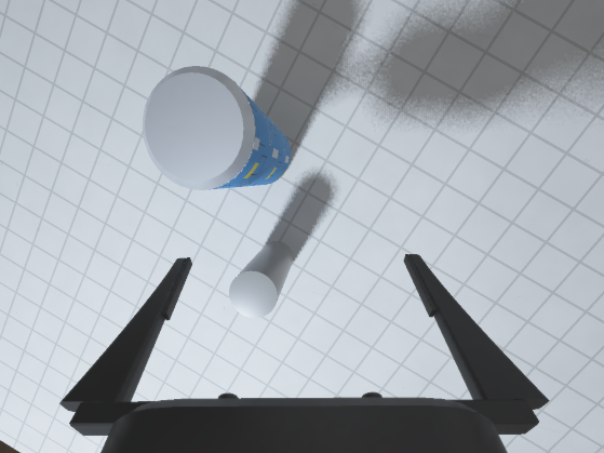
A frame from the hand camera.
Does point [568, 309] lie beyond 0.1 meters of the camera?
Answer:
yes
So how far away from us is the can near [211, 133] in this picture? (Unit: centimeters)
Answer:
About 11.9 centimeters from the camera.
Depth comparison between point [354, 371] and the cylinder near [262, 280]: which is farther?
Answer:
I'd go with point [354, 371].
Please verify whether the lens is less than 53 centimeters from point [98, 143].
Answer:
yes
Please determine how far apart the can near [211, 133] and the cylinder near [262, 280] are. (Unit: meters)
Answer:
Around 0.095 meters, point to point.
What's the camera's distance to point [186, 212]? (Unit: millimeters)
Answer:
About 266 millimeters.
